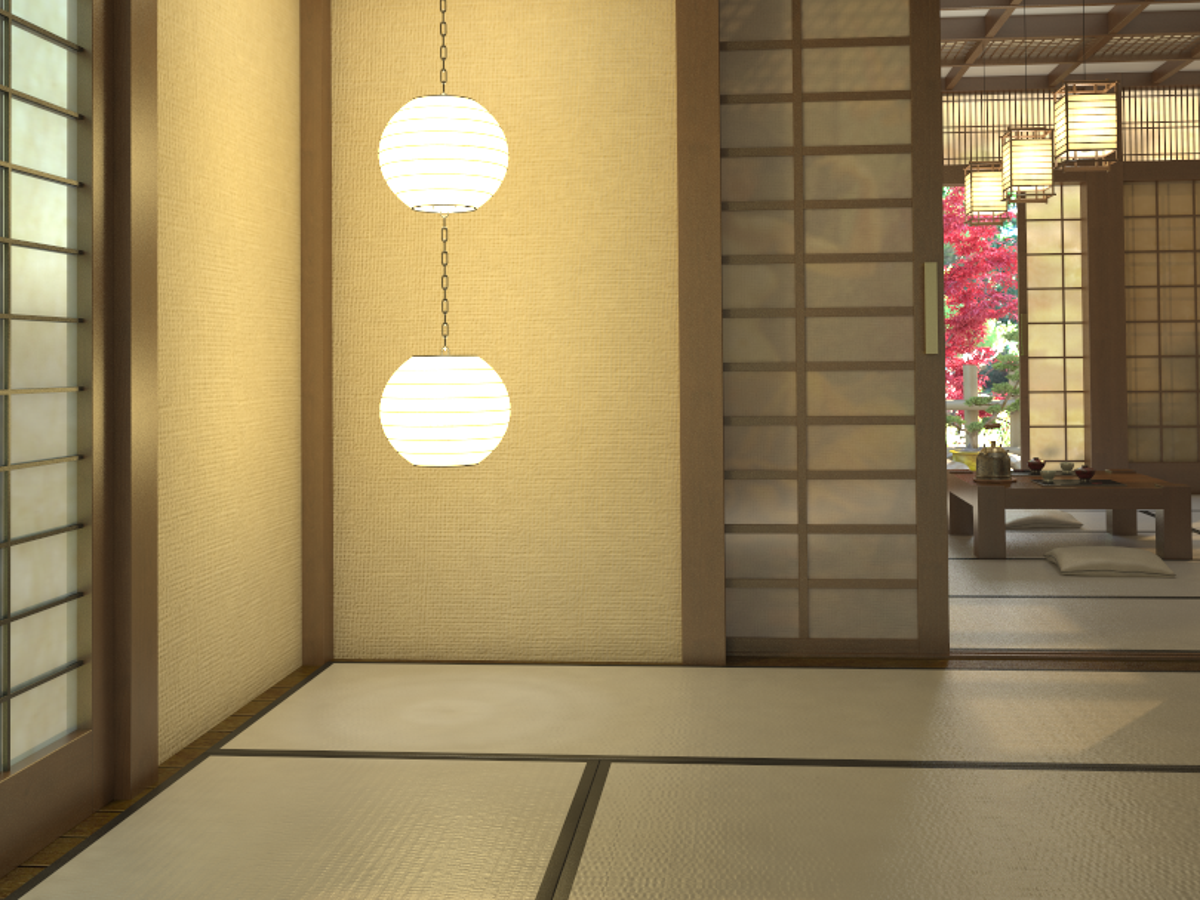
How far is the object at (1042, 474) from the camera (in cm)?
711.1
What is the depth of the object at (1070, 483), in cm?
654.3
